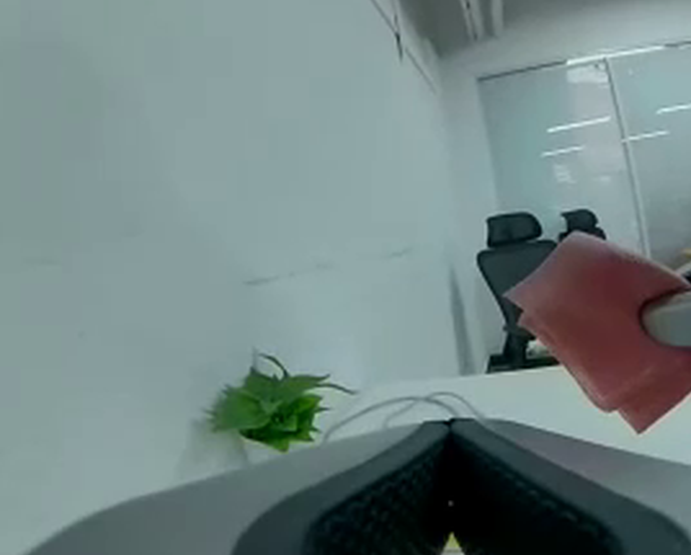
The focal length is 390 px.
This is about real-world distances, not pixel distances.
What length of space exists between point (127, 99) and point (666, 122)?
3.40m

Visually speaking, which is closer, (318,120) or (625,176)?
(318,120)

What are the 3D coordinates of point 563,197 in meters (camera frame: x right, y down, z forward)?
(1.690, -0.619, 2.670)

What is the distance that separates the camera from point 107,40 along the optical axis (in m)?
0.45

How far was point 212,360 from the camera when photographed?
22.90 inches

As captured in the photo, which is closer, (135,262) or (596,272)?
(596,272)

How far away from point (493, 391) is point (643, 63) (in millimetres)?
3137

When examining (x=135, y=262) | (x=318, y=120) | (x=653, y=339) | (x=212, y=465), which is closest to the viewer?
(x=653, y=339)

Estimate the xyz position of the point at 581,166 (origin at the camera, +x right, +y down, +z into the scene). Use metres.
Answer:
(1.818, -0.863, 2.573)

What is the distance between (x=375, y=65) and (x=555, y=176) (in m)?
1.98

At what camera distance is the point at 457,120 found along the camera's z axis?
2.89 metres

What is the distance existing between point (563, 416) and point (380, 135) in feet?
3.72

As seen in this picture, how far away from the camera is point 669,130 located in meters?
2.22

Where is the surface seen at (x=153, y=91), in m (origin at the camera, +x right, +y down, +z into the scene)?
(-0.289, -0.260, 0.523)

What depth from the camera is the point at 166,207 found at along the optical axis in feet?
1.77

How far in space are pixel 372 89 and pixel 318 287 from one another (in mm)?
880

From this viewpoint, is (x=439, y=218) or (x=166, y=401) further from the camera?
(x=439, y=218)

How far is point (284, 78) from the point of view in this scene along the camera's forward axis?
835 mm

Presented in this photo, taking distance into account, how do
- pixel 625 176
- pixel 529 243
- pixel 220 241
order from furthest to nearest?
pixel 625 176
pixel 529 243
pixel 220 241

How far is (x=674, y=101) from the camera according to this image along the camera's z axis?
7.071ft

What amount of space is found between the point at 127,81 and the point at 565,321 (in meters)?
0.59

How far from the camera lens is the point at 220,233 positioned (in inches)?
24.92

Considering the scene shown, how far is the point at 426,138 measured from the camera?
2087 millimetres
